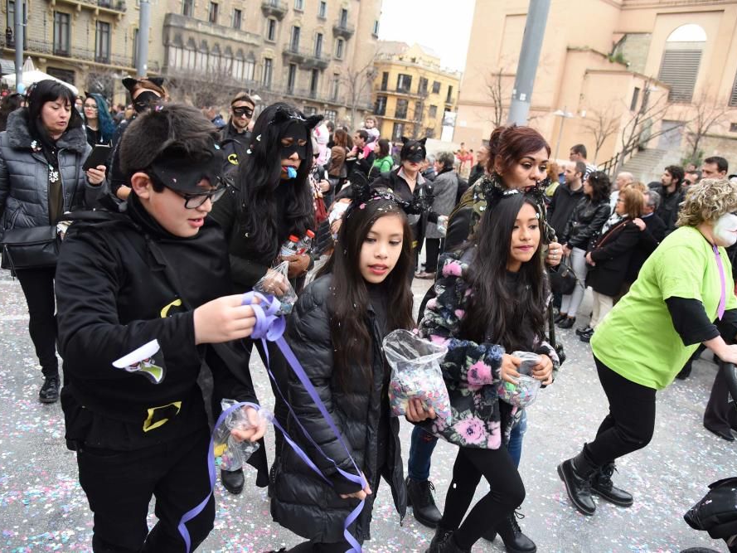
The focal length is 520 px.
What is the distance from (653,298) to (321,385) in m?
2.11

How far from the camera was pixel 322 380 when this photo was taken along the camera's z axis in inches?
79.7

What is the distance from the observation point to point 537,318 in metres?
2.48

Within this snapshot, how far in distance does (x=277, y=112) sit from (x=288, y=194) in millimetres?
459

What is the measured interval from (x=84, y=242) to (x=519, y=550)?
262 centimetres

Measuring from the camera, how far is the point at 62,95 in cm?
325

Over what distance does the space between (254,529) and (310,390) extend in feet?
4.47

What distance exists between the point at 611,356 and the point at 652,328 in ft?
0.92

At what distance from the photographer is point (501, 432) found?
8.14 ft

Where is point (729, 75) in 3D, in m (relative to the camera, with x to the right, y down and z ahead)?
(19.39, -10.81, 27.57)

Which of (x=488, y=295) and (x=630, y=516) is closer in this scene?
(x=488, y=295)

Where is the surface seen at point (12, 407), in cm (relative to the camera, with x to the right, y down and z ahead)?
(-238, 88, 352)

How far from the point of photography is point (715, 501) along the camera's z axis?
2408mm

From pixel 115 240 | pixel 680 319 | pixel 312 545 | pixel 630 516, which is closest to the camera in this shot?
pixel 115 240

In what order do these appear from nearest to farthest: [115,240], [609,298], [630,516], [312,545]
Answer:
[115,240] → [312,545] → [630,516] → [609,298]

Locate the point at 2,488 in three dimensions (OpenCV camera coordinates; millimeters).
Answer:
(-1945, 1127, 2795)

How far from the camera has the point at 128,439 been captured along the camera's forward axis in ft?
5.56

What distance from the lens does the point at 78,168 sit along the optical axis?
3486 millimetres

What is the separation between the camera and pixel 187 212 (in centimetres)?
163

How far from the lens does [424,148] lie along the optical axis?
6.08 metres

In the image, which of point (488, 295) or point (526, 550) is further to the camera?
point (526, 550)

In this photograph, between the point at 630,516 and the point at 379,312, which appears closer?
the point at 379,312

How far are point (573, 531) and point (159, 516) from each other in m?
2.40
